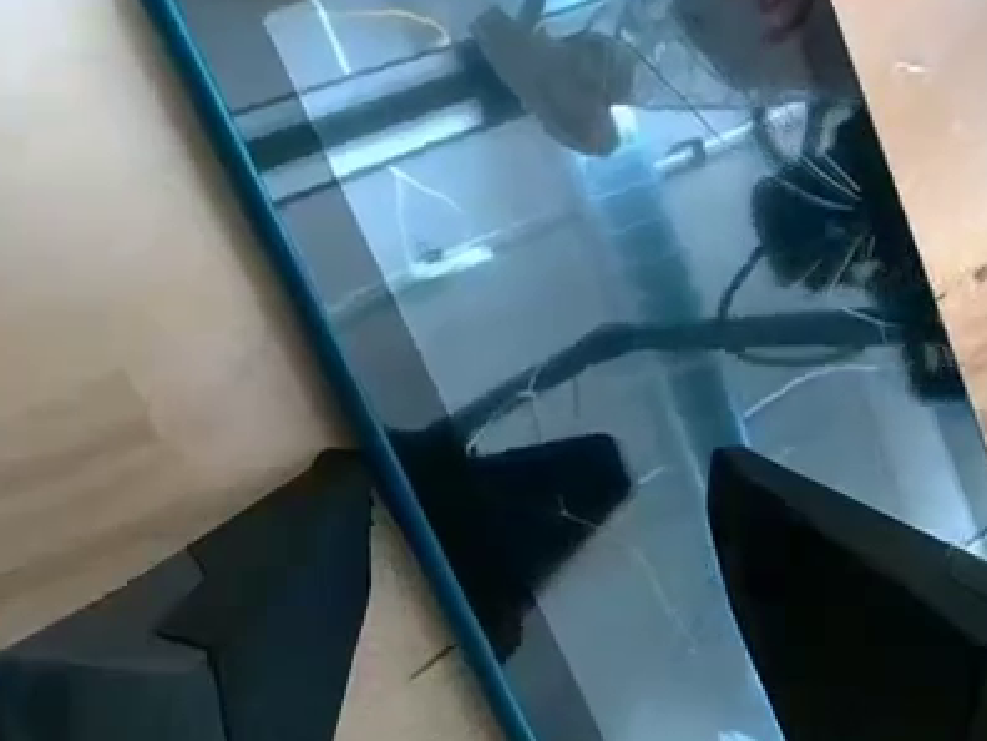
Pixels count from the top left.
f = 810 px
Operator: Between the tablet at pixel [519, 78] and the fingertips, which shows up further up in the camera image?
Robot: The tablet at pixel [519, 78] is further up in the camera image.
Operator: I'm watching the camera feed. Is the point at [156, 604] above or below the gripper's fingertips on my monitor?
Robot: In the picture, the point at [156, 604] is below the gripper's fingertips.
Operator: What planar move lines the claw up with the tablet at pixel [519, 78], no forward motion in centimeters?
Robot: Jog 0.4 centimeters left and 5.2 centimeters up.
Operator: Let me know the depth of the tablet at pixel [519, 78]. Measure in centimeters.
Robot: Its depth is about 11.5 centimeters.
